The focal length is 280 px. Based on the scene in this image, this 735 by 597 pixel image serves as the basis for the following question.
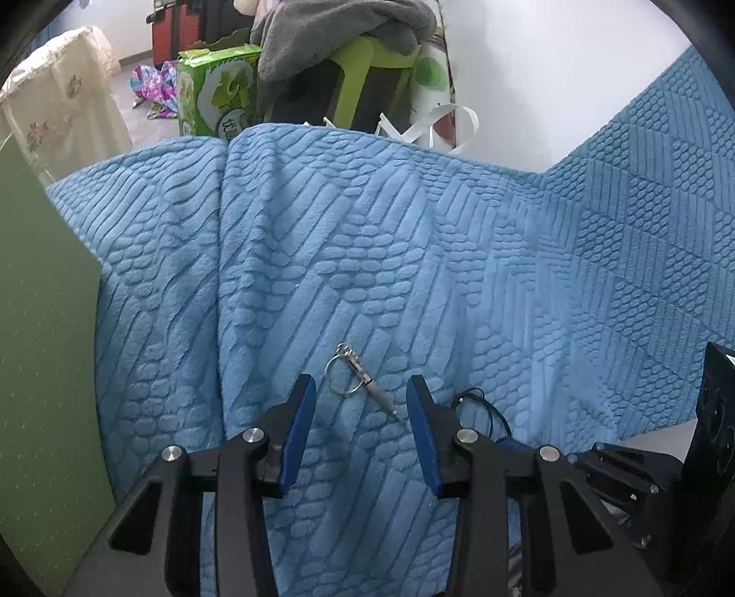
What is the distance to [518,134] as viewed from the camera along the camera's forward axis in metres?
0.39

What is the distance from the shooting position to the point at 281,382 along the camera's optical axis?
0.13 m

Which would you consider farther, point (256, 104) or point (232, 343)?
point (256, 104)

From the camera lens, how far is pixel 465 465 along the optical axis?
6.9 cm

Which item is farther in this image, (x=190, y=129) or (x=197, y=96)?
(x=190, y=129)

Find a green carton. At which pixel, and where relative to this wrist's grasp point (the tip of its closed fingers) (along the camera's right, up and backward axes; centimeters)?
[215, 92], offset (-32.0, 50.5, -29.4)

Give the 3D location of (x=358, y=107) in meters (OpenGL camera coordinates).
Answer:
(-0.008, 0.418, -0.488)

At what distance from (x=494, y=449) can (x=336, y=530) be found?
0.301 ft

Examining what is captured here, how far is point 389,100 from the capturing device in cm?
55.1

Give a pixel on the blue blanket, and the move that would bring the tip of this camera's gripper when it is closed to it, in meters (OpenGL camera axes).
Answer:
(459, 275), offset (0.070, 0.057, -0.062)

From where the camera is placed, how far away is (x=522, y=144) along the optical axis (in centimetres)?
39.5

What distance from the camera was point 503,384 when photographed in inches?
6.66

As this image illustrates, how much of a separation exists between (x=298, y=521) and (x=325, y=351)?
0.09 meters

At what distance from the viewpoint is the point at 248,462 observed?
2.56 inches

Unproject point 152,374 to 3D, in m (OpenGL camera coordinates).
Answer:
(-0.103, -0.033, -0.108)

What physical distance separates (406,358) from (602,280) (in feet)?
0.90

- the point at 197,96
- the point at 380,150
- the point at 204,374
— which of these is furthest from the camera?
the point at 197,96

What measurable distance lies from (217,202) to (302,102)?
1.975 feet

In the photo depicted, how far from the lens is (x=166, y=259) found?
0.389 ft

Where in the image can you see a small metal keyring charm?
(353, 376)

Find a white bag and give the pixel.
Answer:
(440, 123)

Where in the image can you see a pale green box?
(41, 367)
